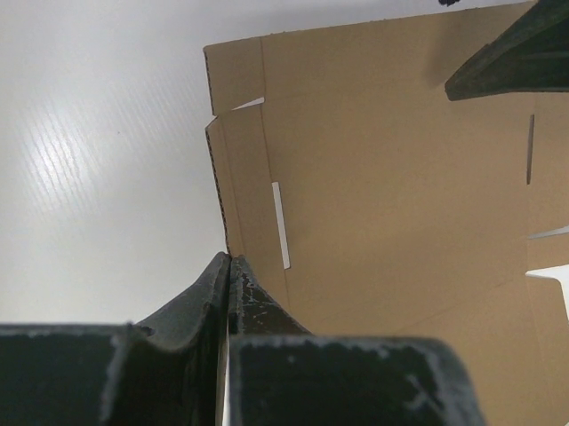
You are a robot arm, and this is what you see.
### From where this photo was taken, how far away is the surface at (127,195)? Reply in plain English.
The scene depth at the surface at (127,195) is 0.262m.

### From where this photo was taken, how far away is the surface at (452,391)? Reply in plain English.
The scene depth at the surface at (452,391) is 0.033m.

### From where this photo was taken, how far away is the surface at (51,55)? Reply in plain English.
The scene depth at the surface at (51,55) is 0.249m.

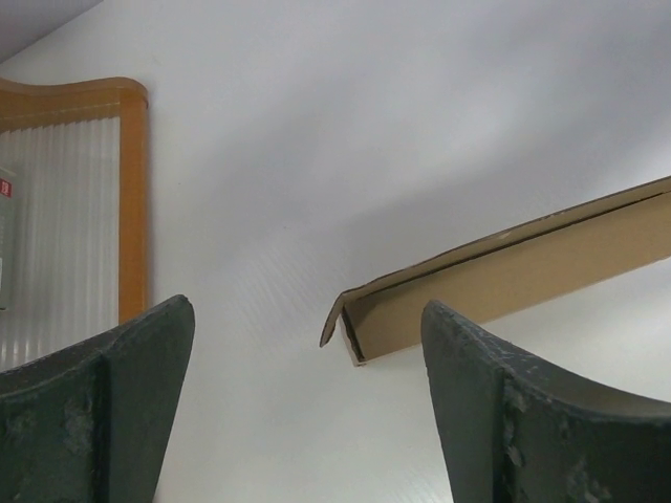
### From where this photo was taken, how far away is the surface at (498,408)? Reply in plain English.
The scene depth at the surface at (498,408) is 0.084m.

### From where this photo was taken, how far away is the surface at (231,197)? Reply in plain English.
The scene depth at the surface at (231,197) is 0.378m.

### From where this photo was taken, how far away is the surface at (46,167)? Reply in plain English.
The scene depth at the surface at (46,167) is 0.384m.

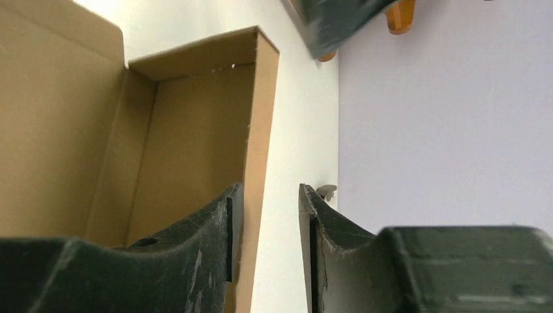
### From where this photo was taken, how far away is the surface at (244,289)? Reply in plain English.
The scene depth at the surface at (244,289) is 0.168m.

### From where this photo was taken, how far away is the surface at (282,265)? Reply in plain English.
The scene depth at the surface at (282,265) is 0.497m.

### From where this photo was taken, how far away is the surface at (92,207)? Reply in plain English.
The scene depth at the surface at (92,207) is 0.222m.

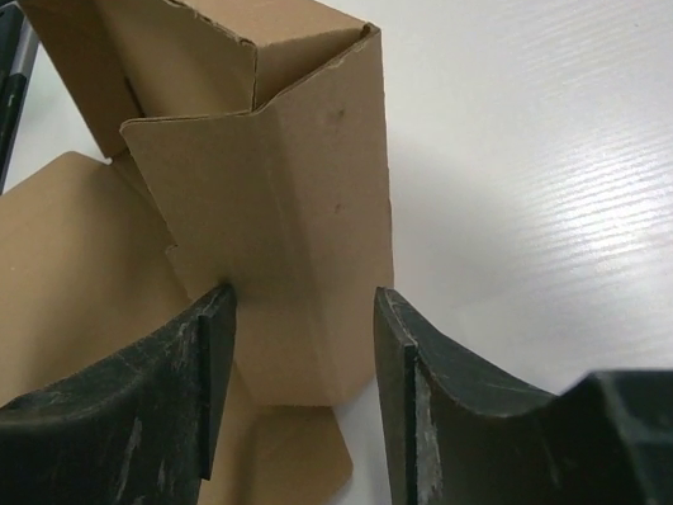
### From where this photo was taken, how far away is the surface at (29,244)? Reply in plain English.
The scene depth at the surface at (29,244) is 0.293m.

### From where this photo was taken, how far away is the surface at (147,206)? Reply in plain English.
The scene depth at the surface at (147,206) is 0.285m.

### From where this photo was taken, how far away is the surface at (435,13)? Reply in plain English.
The scene depth at the surface at (435,13) is 0.286m.

